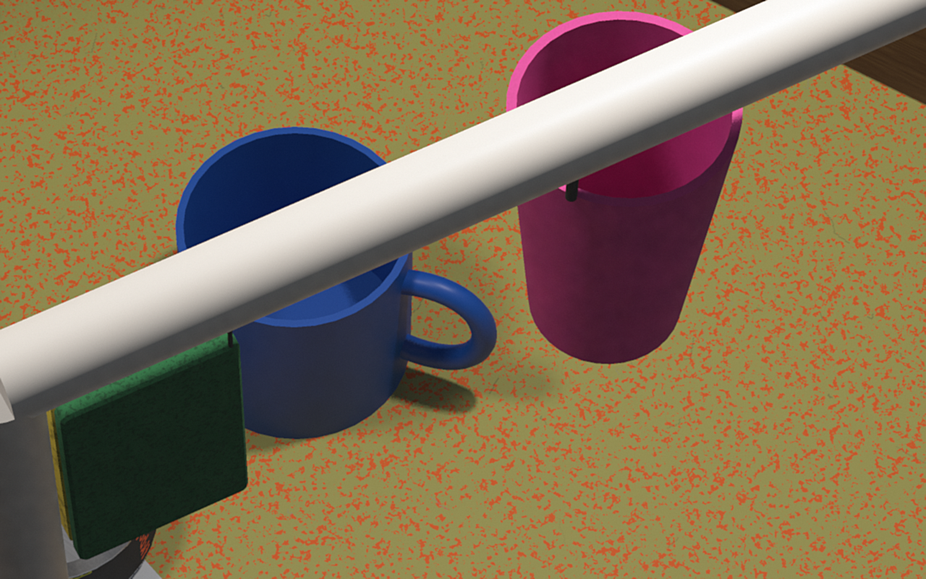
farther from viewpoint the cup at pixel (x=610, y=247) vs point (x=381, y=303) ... point (x=381, y=303)
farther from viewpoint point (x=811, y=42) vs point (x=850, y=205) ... point (x=850, y=205)
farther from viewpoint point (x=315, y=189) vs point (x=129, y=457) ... point (x=315, y=189)
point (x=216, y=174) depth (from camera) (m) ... 1.51
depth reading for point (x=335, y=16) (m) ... 1.65
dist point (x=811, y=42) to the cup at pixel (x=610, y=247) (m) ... 0.09
